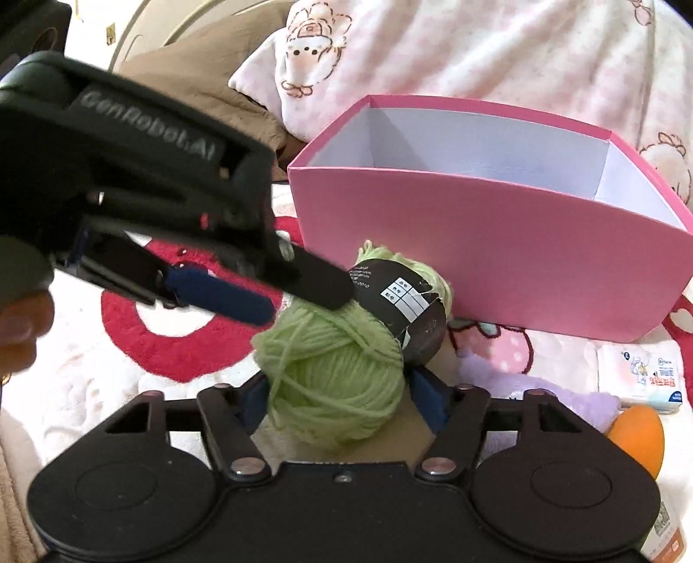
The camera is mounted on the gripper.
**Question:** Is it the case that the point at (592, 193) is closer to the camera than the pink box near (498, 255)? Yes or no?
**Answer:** No

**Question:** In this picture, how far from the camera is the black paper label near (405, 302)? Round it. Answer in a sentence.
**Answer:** The depth is 14 centimetres.

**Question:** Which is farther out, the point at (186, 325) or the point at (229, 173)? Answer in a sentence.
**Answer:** That's the point at (186, 325).

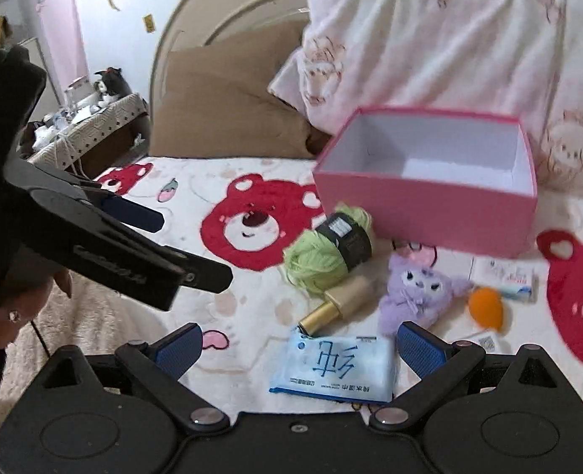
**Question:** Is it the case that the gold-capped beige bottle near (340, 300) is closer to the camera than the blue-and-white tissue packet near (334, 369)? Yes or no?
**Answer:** No

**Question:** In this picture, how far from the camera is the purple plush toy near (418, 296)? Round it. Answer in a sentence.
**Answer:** The depth is 31 centimetres.

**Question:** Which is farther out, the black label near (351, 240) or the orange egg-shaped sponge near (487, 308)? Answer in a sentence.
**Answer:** That's the black label.

